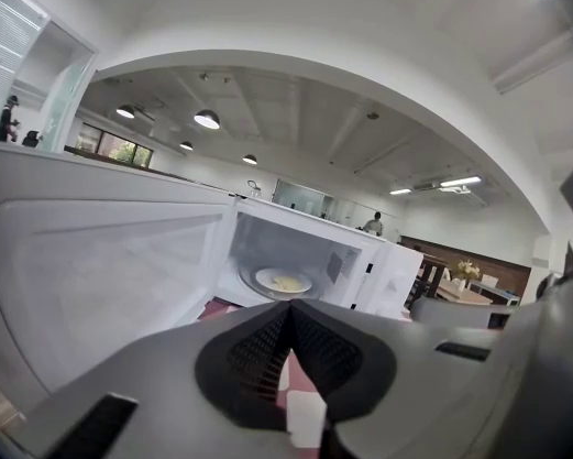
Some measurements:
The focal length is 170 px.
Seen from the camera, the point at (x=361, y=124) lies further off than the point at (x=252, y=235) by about one hundred ninety-seven centimetres.
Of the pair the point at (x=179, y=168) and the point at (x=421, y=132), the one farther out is the point at (x=179, y=168).
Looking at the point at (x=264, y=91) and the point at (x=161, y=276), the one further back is the point at (x=264, y=91).
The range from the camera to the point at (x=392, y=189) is four hundred fifty-seven centimetres.
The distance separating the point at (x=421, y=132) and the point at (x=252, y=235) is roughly three hundred twenty centimetres.
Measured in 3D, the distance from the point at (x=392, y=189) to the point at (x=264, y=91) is four hundred forty centimetres.
